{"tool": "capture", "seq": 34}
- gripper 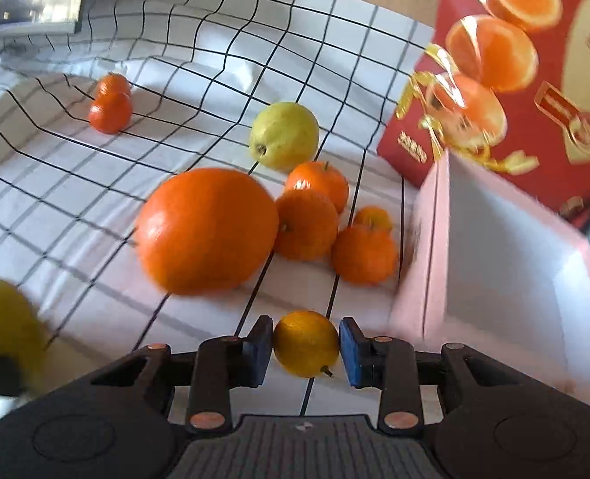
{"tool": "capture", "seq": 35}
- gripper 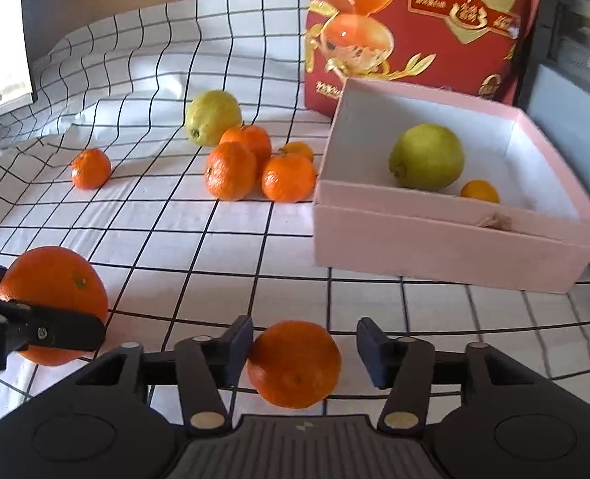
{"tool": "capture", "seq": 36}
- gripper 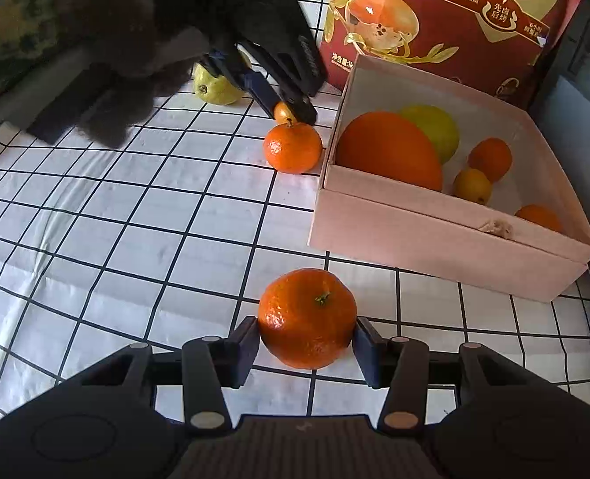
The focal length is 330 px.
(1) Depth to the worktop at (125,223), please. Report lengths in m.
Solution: Roughly 0.21 metres from the viewpoint.
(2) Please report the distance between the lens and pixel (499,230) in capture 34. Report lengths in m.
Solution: It's about 0.28 metres away.
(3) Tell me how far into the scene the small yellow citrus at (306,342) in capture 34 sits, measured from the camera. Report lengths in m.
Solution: Depth: 0.12 metres.
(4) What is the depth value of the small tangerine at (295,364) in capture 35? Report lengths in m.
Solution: The depth is 0.11 metres.
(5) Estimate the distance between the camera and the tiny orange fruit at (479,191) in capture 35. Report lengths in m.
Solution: I'd estimate 0.22 metres.
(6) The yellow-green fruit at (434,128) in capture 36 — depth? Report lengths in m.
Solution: Close to 0.23 metres.
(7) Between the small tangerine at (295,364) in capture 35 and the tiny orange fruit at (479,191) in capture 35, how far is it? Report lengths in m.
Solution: Around 0.20 metres.
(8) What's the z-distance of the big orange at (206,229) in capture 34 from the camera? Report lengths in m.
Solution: Depth: 0.14 metres.
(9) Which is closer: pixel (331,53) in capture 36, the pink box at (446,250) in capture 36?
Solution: It's the pink box at (446,250) in capture 36.
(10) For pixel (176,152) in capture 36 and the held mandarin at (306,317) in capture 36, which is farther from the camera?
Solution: Looks like pixel (176,152) in capture 36.
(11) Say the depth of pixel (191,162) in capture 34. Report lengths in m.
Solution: The camera is 0.27 metres from pixel (191,162) in capture 34.
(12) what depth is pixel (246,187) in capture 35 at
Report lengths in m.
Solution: Estimated at 0.25 metres.
